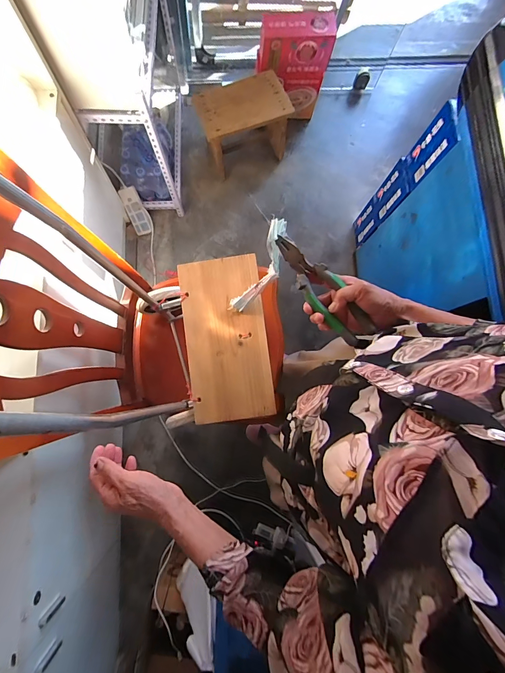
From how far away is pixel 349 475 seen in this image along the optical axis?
256 mm

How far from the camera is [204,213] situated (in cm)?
146.0

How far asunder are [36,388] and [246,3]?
2.230 m

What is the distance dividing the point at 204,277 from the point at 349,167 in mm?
1155

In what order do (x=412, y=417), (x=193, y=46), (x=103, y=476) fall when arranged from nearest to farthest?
(x=412, y=417) < (x=103, y=476) < (x=193, y=46)

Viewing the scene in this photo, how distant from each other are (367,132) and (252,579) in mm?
1786

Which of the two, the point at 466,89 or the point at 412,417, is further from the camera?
the point at 466,89

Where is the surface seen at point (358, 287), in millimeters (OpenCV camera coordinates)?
(145, -68, 465)

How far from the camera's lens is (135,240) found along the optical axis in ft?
4.479

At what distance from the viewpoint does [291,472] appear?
44.1 cm

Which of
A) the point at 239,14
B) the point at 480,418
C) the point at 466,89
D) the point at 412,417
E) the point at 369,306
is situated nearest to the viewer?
the point at 480,418

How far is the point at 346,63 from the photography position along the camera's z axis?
5.040 ft

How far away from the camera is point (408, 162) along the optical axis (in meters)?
1.028

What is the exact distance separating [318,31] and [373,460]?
1524mm

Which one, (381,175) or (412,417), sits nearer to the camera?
(412,417)

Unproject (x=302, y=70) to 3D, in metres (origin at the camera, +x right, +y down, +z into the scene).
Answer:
(0.188, -1.050, 1.293)

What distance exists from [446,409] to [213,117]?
1305 mm

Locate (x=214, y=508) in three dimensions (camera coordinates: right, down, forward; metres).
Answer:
(-0.147, 0.635, 1.181)

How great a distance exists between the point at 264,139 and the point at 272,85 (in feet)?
0.614

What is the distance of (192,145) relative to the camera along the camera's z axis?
150.0 cm

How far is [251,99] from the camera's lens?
3.942ft

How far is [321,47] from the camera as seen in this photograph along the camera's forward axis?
48.00 inches

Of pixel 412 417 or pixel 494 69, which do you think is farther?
pixel 494 69
